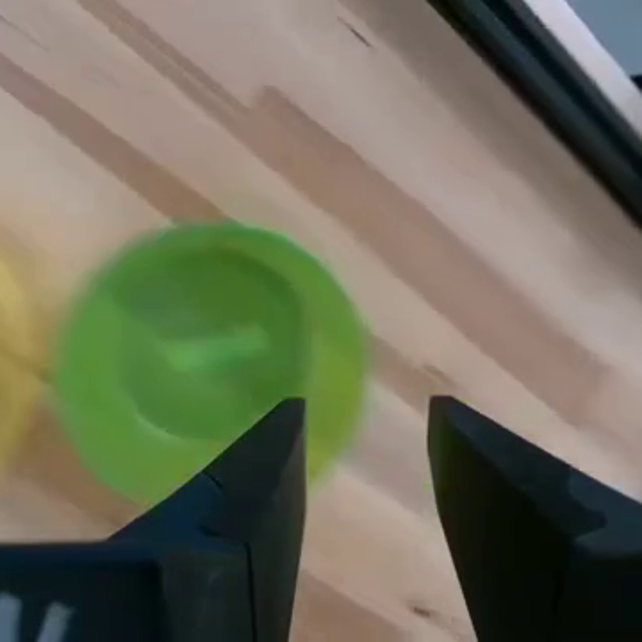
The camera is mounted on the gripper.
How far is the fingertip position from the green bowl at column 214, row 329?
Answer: About 167 millimetres.
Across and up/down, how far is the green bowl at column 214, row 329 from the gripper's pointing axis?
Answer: Left: 58 millimetres, down: 40 millimetres.
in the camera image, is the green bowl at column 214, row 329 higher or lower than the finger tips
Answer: Higher.
